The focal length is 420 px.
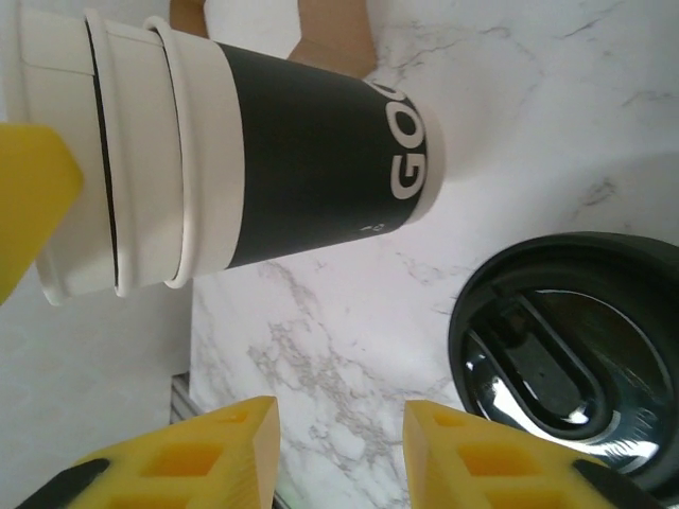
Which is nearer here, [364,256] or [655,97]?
[655,97]

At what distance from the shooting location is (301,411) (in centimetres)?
34.5

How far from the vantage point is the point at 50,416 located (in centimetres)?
51.4

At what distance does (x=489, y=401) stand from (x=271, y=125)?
118 millimetres

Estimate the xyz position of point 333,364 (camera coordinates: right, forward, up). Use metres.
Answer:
(-0.004, 0.311, -0.079)

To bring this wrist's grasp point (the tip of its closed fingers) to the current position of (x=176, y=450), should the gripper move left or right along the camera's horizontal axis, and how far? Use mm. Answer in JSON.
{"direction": "left", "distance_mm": 29}

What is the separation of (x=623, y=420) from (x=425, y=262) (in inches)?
5.43

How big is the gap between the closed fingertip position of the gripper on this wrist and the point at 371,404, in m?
0.197

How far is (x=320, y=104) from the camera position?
0.142 meters

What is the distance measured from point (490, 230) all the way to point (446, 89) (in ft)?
0.275

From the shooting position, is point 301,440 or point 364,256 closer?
point 364,256

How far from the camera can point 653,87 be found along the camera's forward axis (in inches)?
6.17

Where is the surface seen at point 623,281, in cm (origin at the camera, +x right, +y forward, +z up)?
(7.9, 11.5, -0.7)

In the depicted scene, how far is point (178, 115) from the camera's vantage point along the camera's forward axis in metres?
0.109

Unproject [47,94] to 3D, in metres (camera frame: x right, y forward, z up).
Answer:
(-0.066, 0.094, 0.037)

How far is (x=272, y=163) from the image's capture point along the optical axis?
12.8 cm

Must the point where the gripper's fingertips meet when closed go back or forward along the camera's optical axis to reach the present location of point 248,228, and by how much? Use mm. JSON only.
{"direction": "forward", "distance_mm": 39}

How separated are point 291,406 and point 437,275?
0.195 m

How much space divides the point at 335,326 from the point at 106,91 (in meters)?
0.234

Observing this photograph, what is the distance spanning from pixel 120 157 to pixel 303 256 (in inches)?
9.50

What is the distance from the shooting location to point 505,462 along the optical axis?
2.79 inches

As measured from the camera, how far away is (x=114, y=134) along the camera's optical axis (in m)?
0.100

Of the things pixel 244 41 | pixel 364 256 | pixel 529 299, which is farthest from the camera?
pixel 244 41

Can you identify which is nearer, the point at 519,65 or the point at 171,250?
the point at 171,250

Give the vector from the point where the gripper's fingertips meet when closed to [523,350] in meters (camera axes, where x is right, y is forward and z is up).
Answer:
(0.058, 0.039, 0.007)

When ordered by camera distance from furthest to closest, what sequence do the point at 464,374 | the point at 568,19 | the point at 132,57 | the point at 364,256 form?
1. the point at 364,256
2. the point at 568,19
3. the point at 464,374
4. the point at 132,57

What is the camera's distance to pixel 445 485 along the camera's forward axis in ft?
0.202
